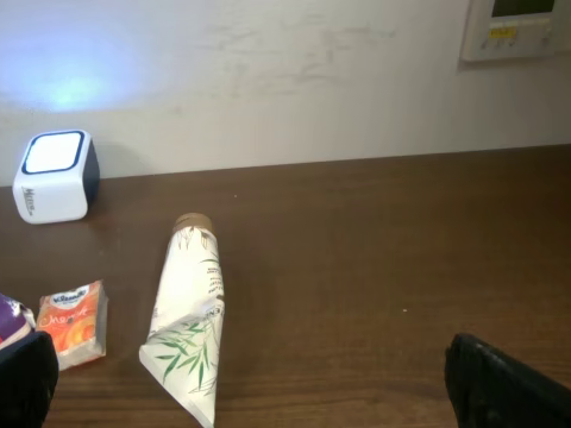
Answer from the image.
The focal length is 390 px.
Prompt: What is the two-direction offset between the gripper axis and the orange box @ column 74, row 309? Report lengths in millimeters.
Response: left by 147, down by 139

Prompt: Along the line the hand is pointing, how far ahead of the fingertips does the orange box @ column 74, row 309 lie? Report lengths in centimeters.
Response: 18.9

